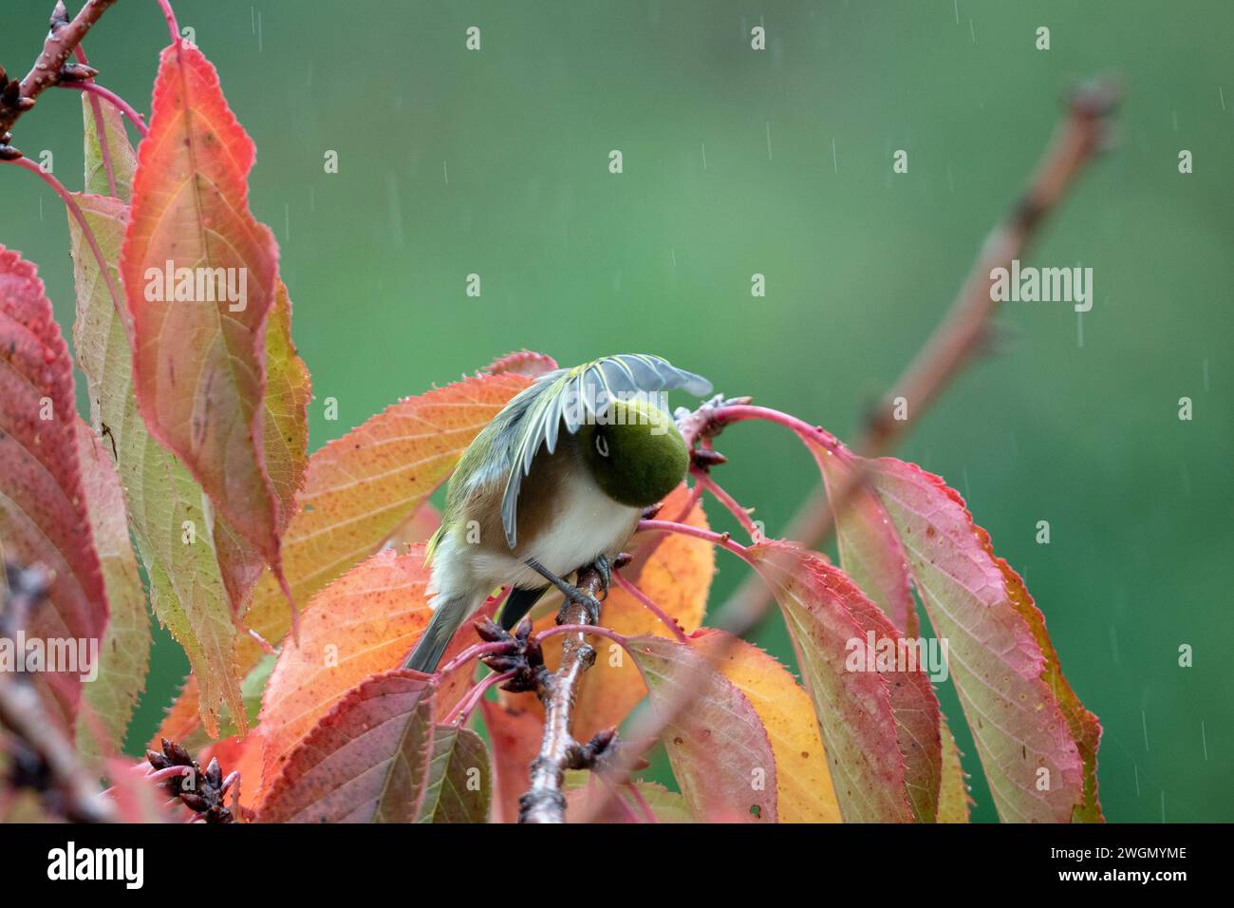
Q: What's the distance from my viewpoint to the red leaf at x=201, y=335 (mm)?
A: 360 mm
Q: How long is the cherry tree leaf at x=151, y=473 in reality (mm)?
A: 126 mm
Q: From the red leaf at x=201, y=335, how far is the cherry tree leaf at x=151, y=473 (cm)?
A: 5.1 cm
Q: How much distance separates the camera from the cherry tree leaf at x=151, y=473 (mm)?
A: 397 mm
